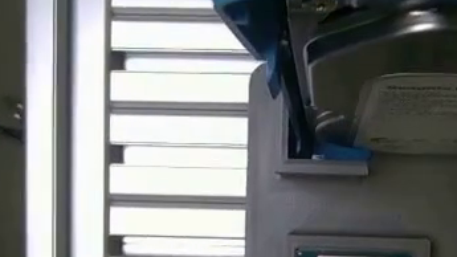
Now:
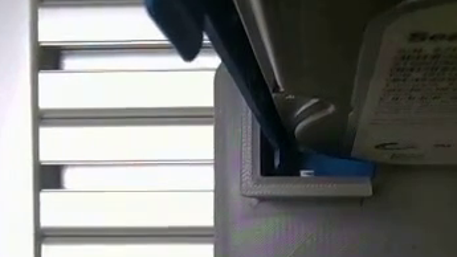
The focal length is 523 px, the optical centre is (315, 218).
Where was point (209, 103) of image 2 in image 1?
[244, 100]
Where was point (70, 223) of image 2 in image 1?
[133, 190]
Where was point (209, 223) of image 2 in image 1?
[242, 193]
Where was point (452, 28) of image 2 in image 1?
[410, 83]
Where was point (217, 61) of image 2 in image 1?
[251, 67]
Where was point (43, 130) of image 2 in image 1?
[112, 117]
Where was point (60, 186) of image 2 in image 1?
[123, 161]
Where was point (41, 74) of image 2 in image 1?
[113, 74]
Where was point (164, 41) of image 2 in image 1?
[210, 50]
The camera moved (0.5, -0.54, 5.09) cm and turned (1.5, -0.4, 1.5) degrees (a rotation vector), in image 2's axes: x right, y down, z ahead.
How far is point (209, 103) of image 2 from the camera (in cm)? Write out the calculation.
Same point in image 1: (244, 100)
Lens distortion: small
Without the rotation = (244, 100) rotated by (-1.5, 0.4, -1.5) degrees = (245, 116)
Disparity in x = 245 - 209 = 36 px
Pixels from centre = 245 - 315 = -70 px
Depth = (focal length * move right - pixels from centre * move ahead) / disparity = (523 * 0.5 - (-70) * 5.09) / 36 = (261.5 - (-356.3)) / 36 = 617.8 / 36 = 17.2 cm
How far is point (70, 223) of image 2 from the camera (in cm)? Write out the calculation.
Same point in image 1: (133, 190)
Lens distortion: small
Without the rotation = (133, 190) rotated by (-1.5, 0.4, -1.5) degrees = (137, 208)
Disparity in x = 137 - 70 = 67 px
Pixels from centre = 137 - 315 = -178 px
Depth = (focal length * move right - pixels from centre * move ahead) / disparity = (523 * 0.5 - (-178) * 5.09) / 67 = (261.5 - (-906.02)) / 67 = 1167.52 / 67 = 17.4 cm
